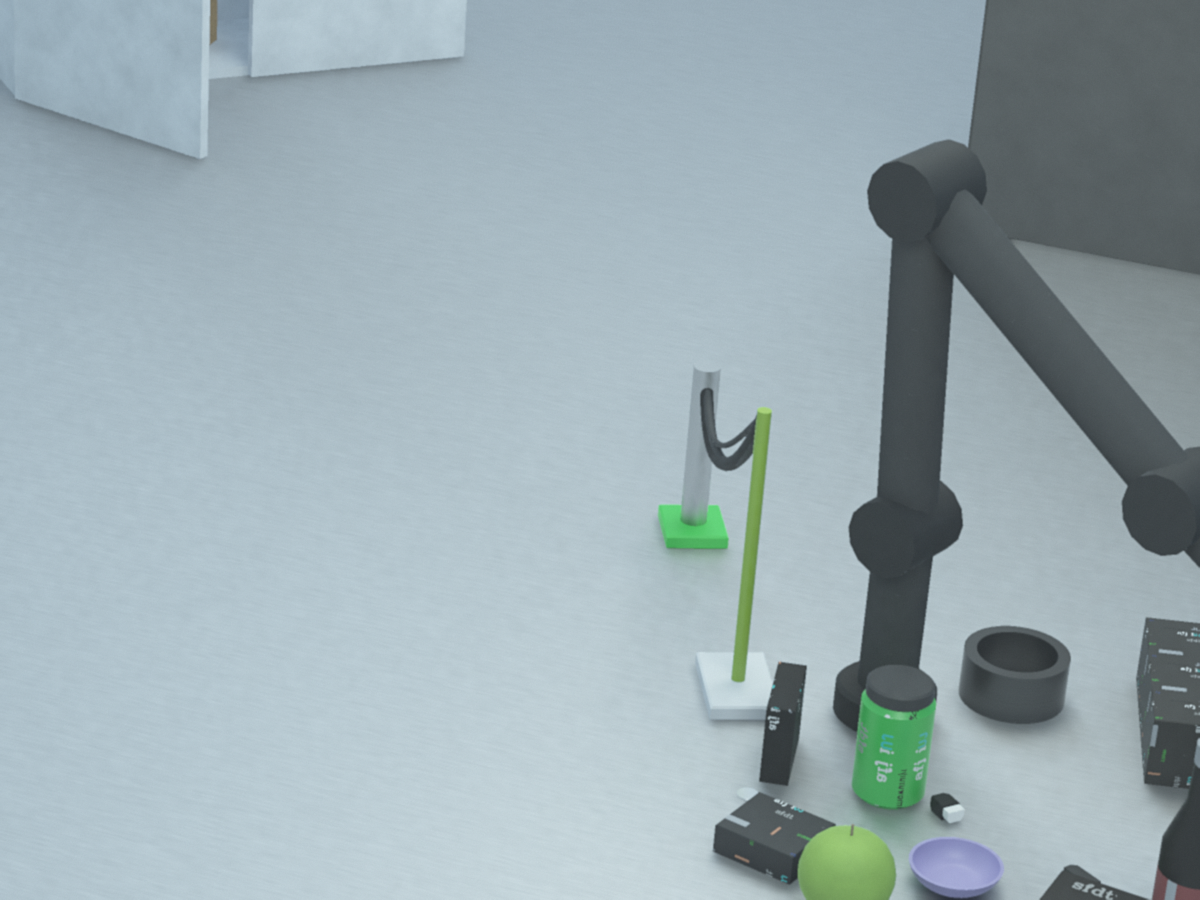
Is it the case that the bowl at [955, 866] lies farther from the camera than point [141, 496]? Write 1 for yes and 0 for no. 0
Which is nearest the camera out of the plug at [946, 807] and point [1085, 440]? the plug at [946, 807]
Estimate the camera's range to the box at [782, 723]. around 2.98m
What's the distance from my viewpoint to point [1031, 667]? around 3.19m
